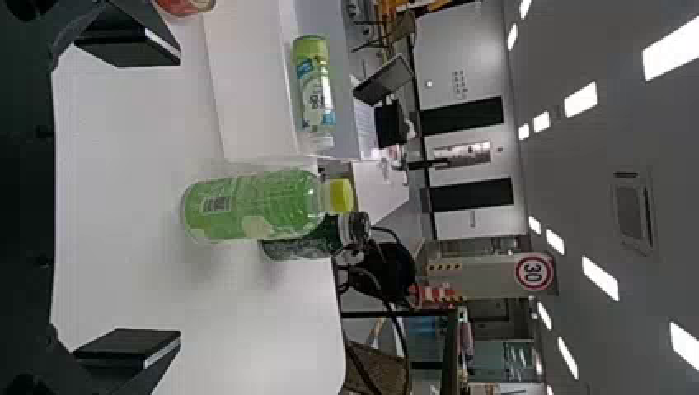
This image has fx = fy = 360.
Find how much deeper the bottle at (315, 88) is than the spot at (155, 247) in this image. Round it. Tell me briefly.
It's 29 cm farther away.
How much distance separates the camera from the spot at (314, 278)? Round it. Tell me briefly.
Approximately 58 cm.
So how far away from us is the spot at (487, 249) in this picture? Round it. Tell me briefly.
The depth is 886 cm.
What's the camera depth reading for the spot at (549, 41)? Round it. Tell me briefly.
It's roughly 554 cm from the lens.
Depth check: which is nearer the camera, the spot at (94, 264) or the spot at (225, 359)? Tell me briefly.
The spot at (94, 264) is in front.
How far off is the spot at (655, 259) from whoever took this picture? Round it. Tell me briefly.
Roughly 331 cm from the viewpoint.
